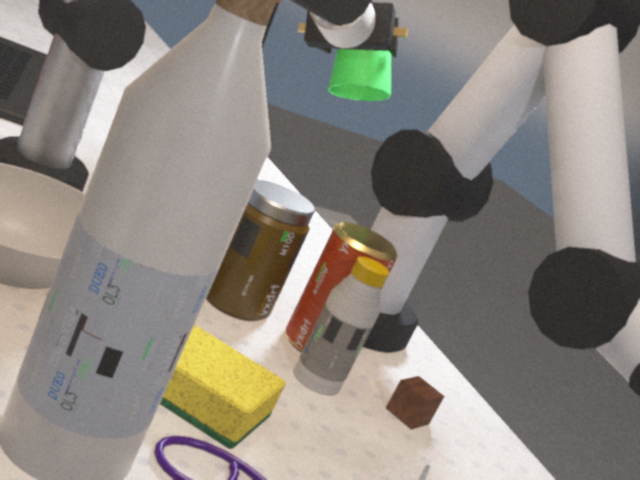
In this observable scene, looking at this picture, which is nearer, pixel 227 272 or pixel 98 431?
pixel 98 431

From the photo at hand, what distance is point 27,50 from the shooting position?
4.434 feet

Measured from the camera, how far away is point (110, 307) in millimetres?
498

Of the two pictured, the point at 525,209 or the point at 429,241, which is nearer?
the point at 429,241

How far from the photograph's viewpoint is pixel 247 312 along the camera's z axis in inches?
33.20

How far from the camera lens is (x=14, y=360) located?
0.636 m

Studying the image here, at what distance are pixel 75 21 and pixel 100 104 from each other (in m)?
0.484

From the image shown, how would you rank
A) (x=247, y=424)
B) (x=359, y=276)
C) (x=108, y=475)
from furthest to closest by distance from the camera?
(x=359, y=276) > (x=247, y=424) > (x=108, y=475)

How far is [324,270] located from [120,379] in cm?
33.3

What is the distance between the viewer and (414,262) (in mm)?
912

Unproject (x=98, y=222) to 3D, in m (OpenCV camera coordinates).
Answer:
(-0.122, -0.010, 0.492)

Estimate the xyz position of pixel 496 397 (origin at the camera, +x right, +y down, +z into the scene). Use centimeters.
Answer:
(59.8, 53.3, 303.3)

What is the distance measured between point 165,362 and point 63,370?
5.8cm

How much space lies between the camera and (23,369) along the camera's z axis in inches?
21.22

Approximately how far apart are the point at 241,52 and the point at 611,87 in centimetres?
42.2

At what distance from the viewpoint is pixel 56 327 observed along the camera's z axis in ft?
1.686

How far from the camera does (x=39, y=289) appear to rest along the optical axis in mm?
742
